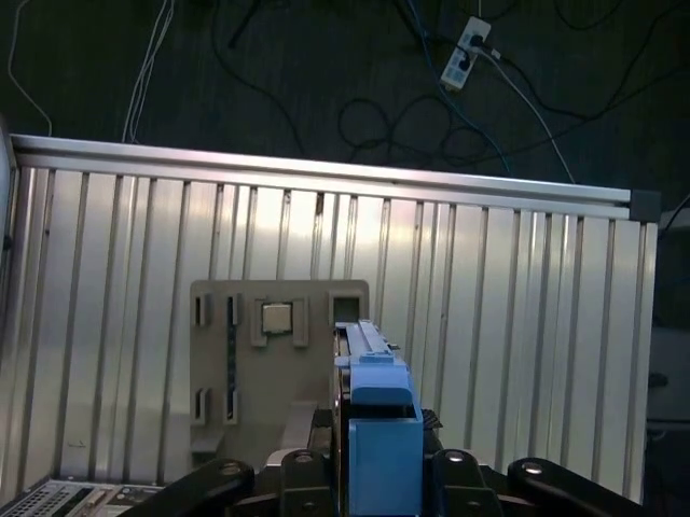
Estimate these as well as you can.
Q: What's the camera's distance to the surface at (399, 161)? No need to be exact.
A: It's about 1368 millimetres away.
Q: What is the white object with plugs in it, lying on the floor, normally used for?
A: It is a power strip, which is normally used to supply electricity to several devices from one outlet.
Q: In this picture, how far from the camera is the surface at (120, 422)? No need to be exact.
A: It's 496 millimetres away.
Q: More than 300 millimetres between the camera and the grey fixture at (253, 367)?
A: Yes.
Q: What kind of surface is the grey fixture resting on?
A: It rests on a silver metal surface with parallel grooves.
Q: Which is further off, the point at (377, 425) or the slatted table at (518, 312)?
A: The farther one is the slatted table.
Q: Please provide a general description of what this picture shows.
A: A black gripper with a blue part between its fingers is positioned over a grey fixture on a grooved metal platform, with cables and a power strip on the dark floor beyond.
